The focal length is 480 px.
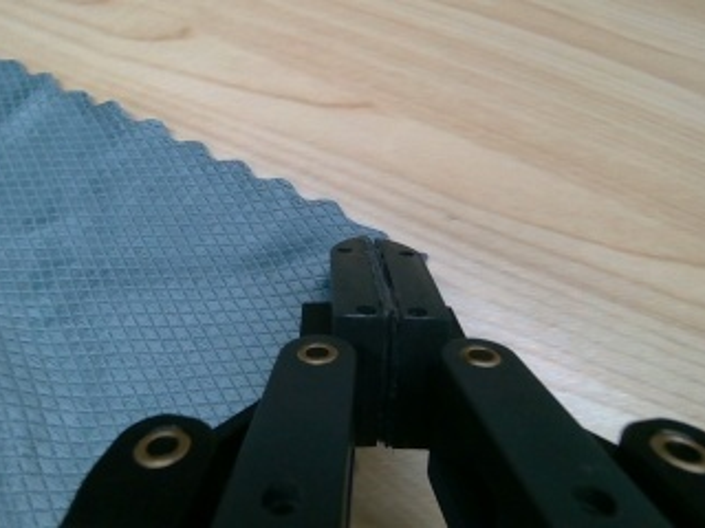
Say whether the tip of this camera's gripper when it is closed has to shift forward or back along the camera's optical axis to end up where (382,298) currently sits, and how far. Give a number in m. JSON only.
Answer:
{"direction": "back", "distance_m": 0.030}

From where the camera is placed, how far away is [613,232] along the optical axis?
0.417 ft

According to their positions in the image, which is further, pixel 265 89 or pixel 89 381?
pixel 265 89

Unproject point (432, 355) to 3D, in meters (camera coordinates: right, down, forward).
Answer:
(0.013, 0.014, 0.076)

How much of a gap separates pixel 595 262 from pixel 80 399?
126mm

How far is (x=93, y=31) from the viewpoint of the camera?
0.150 meters

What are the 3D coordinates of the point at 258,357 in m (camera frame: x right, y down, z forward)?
(-0.018, 0.018, 0.091)

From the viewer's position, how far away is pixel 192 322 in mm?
94

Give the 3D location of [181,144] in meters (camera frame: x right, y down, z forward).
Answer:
(-0.047, -0.033, 0.131)

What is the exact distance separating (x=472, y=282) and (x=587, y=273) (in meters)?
0.029

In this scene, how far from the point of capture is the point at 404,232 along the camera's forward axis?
124mm

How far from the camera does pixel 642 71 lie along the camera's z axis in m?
0.154

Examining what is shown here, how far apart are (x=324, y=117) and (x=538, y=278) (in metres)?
0.073

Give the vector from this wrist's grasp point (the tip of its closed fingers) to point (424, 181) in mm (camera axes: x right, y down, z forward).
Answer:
(15, -29, 18)

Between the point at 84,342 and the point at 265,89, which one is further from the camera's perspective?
the point at 265,89

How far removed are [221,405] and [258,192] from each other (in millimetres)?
59

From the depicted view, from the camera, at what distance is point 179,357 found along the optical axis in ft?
0.295

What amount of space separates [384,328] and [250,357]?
0.029 metres

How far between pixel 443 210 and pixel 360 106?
4.1 centimetres

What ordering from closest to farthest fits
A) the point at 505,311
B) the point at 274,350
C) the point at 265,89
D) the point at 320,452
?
the point at 320,452 < the point at 274,350 < the point at 505,311 < the point at 265,89

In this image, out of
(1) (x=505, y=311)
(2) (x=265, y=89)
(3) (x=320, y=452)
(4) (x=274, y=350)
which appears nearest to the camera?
(3) (x=320, y=452)

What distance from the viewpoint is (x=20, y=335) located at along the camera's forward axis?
0.347 feet

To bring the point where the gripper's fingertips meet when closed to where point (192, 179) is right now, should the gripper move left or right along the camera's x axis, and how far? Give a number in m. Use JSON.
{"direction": "left", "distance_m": 0.046}

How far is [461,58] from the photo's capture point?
0.501ft

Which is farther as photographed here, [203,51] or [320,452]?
[203,51]

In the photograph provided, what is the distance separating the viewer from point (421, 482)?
0.320ft

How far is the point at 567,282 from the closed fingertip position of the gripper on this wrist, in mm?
49
